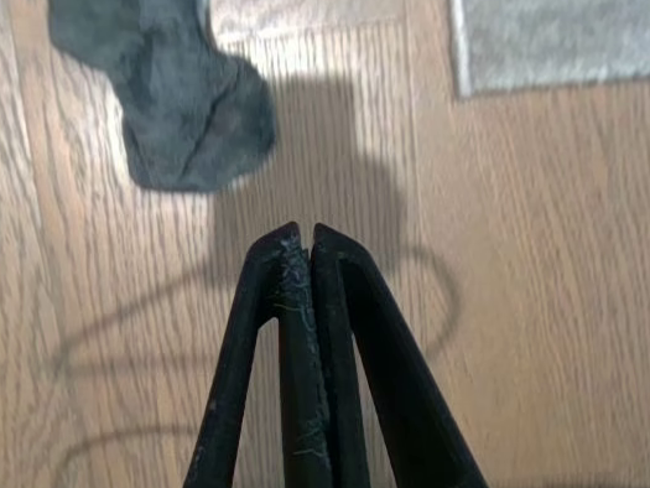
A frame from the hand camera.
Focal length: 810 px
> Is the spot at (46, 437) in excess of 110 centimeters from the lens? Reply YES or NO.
NO
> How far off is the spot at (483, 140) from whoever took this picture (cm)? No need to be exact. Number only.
56
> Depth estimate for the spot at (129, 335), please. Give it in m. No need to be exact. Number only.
0.56
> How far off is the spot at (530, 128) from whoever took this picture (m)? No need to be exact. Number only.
0.56
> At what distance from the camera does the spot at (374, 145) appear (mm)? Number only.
550
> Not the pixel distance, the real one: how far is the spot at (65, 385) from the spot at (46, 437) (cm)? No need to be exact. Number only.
4
